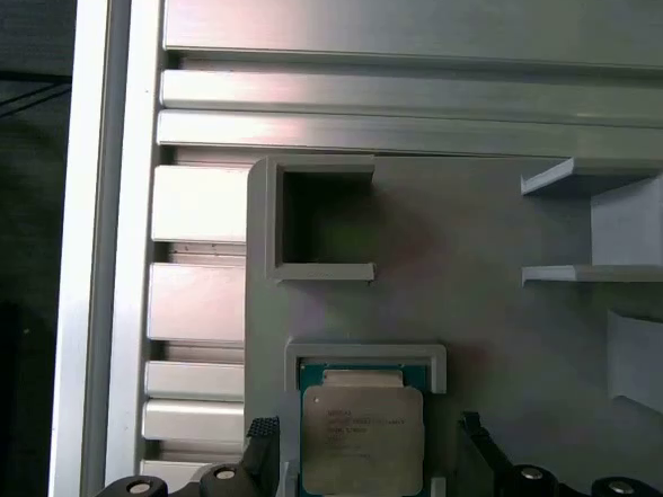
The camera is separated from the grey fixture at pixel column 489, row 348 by 17.1 cm.
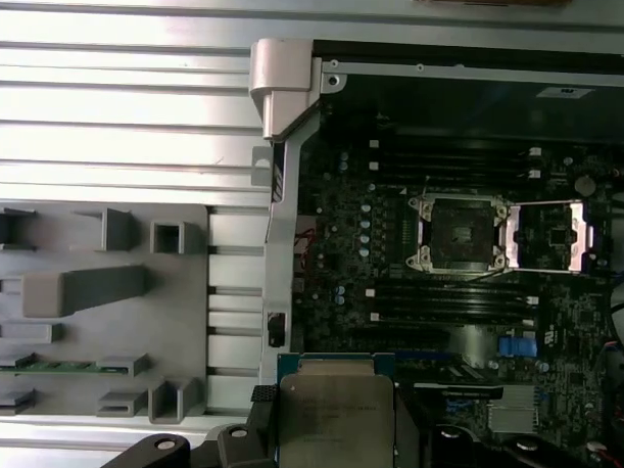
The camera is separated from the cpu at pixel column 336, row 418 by 14.8 cm.
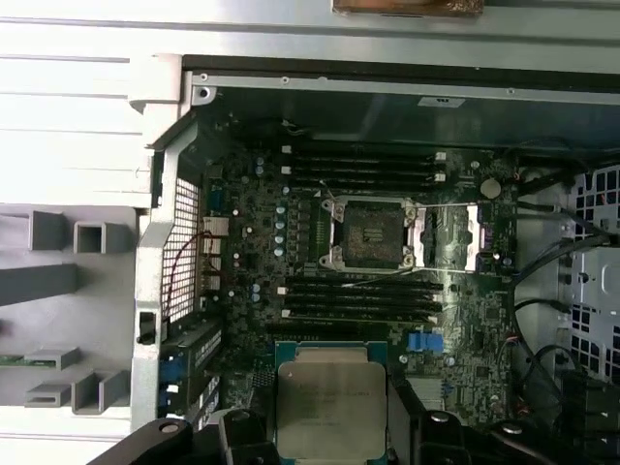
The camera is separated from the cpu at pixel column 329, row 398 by 14.9 cm.
